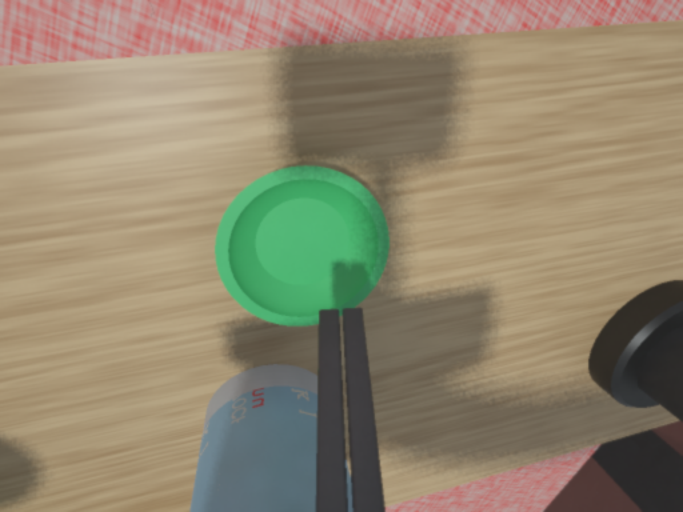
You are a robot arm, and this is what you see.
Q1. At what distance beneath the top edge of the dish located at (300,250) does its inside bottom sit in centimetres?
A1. 1.1

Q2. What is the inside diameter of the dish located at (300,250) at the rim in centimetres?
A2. 6.1

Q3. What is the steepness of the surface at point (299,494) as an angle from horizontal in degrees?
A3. 90

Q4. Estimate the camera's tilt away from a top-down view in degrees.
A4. 28

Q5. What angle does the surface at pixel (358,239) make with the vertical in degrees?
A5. 50

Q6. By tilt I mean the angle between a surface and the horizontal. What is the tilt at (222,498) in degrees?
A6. 90

